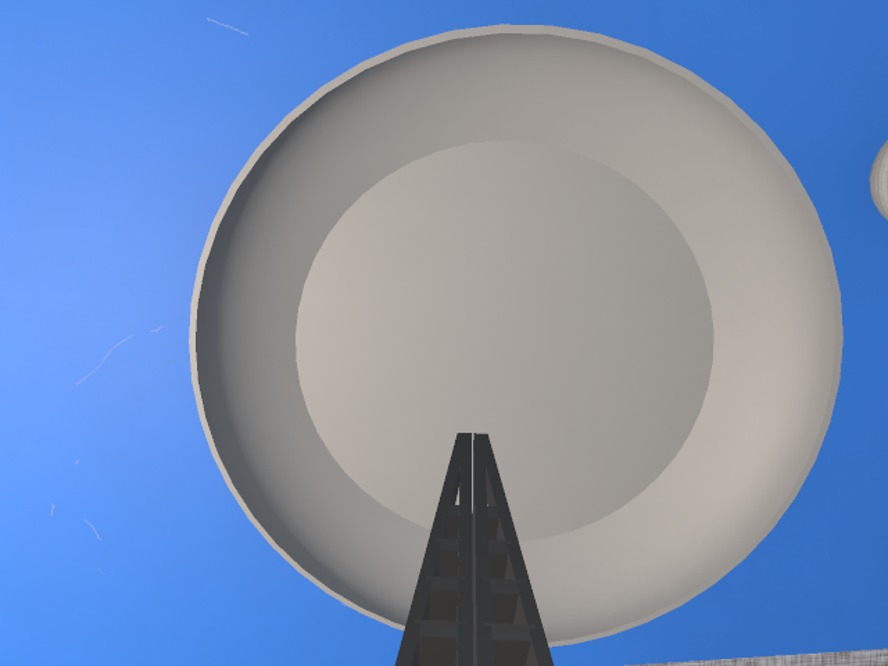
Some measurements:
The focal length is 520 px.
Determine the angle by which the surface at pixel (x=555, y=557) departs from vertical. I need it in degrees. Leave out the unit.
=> 59
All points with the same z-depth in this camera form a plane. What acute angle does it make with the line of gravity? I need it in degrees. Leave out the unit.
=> 76
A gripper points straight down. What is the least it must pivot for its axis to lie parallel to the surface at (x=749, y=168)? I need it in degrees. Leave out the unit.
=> 36
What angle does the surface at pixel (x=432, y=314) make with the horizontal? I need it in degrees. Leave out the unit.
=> 0
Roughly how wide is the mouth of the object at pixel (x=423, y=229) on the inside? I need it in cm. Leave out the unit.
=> 20
